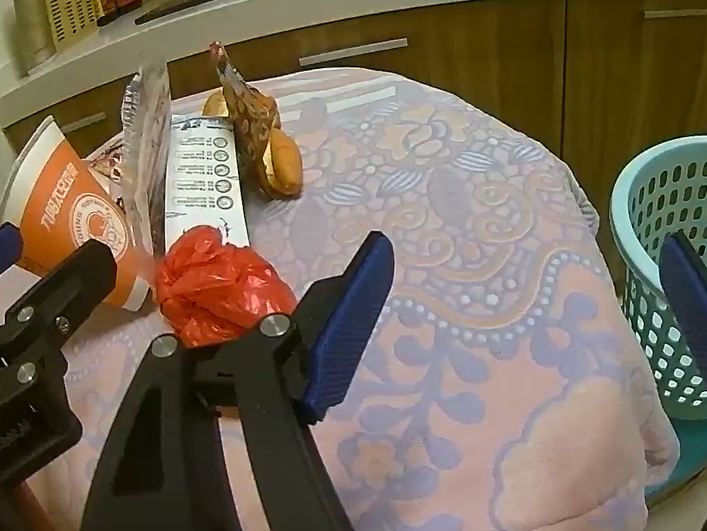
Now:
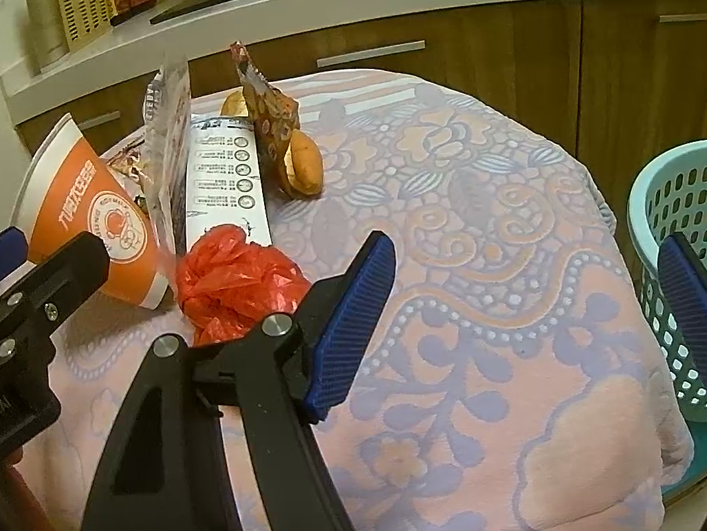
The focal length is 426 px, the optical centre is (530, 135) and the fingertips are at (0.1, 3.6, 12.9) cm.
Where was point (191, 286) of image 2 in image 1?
[169, 287]
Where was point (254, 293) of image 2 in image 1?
[228, 294]
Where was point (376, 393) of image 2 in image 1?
[354, 394]
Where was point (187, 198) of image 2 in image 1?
[166, 199]
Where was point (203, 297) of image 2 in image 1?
[180, 298]
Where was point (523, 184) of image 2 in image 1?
[502, 182]
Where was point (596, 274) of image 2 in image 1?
[575, 273]
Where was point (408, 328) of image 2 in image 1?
[385, 328]
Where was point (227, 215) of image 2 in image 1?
[205, 216]
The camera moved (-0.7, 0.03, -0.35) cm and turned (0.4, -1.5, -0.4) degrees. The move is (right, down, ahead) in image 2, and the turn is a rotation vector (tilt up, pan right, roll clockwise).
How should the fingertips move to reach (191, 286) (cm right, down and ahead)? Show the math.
Same point in image 1: (169, 287)
Lens distortion: too large to triangulate
Depth ≈ 14.5 cm
Right of the camera ≈ -16.2 cm
Down from the camera ≈ 7.2 cm
Offset = (right, down, depth) - fingertips = (-16.2, 7.2, 14.5) - (0.1, 3.6, 12.9) = (-16.3, 3.6, 1.6) cm
Is that point where the fingertips would close? no
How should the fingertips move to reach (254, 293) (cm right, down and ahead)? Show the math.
Same point in image 1: (228, 294)
Lens distortion: too large to triangulate
Depth ≈ 14.0 cm
Right of the camera ≈ -11.4 cm
Down from the camera ≈ 6.5 cm
Offset = (right, down, depth) - fingertips = (-11.4, 6.5, 14.0) - (0.1, 3.6, 12.9) = (-11.5, 2.9, 1.1) cm
Is that point where the fingertips would close? no
